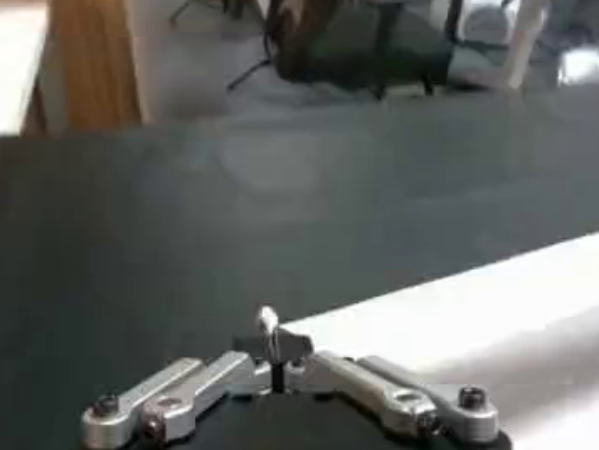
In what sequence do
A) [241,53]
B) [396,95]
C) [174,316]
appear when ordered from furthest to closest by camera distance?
[241,53] > [396,95] > [174,316]

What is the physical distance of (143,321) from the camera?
0.338m

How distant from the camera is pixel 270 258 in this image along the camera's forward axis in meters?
0.390

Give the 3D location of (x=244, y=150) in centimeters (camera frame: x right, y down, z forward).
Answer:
(-5.0, -6.7, 50.1)

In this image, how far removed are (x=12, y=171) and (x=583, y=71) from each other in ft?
6.939

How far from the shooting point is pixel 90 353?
0.316 metres

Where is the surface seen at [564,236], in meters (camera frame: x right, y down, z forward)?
(0.195, 0.009, 0.430)

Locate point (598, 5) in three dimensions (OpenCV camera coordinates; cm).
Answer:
(157.4, -116.1, 305.5)

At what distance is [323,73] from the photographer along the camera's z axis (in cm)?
158.9

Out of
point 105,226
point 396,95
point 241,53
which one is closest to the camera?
point 105,226

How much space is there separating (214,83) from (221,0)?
48.04 inches

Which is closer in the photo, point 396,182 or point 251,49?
point 396,182

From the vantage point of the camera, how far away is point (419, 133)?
0.540 m

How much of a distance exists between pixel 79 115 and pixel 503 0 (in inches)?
92.84

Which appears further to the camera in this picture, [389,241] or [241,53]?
[241,53]

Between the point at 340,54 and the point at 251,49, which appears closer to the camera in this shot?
the point at 340,54

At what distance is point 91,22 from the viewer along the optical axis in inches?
37.28

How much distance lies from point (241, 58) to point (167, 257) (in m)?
2.579

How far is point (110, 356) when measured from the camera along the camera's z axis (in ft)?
1.036

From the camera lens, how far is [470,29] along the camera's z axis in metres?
2.892

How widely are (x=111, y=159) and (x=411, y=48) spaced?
4.215 feet

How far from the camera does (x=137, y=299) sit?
0.352 metres

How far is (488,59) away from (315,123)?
8.106 feet
